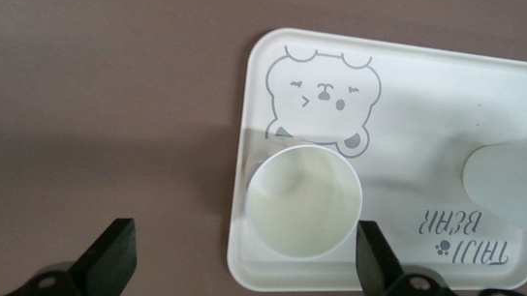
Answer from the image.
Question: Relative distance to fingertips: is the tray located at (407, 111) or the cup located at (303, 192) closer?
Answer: The cup.

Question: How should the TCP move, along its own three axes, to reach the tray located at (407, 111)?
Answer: Right 5.3 inches, then up 1.4 inches, then forward 6.9 inches.

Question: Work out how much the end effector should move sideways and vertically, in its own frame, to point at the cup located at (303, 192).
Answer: Right 1.5 inches, then down 1.2 inches.

